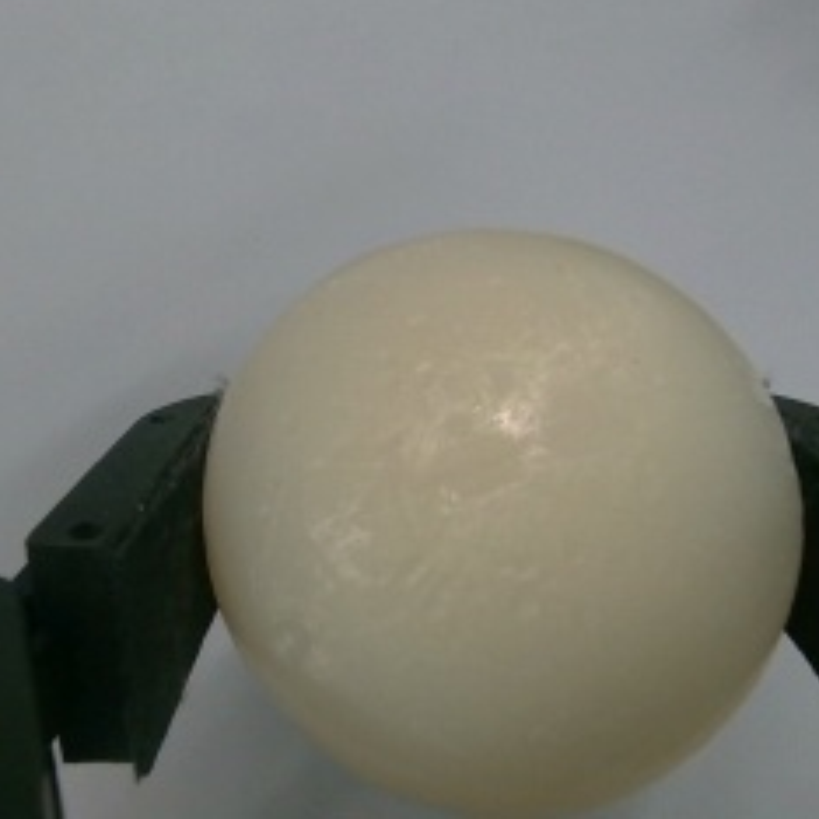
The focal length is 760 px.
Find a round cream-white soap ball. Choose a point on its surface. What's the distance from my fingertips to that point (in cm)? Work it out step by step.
Where the fingertips would meet: at (467, 449), depth: about 11.4 cm
Round cream-white soap ball: at (509, 537), depth: about 6.9 cm
Forward = object depth - fingertip depth = 6.9 - 11.4 = -4.5 cm
Right of the fingertips: about 0.0 cm
Down from the fingertips: about 0.5 cm
Total distance = sqrt(forward^2 + right^2 + down^2) = sqrt((-4.5)^2 + 0.0^2 + 0.5^2) = 4.5 cm
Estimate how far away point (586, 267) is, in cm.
8.2
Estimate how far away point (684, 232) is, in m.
0.198
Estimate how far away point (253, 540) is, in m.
0.075
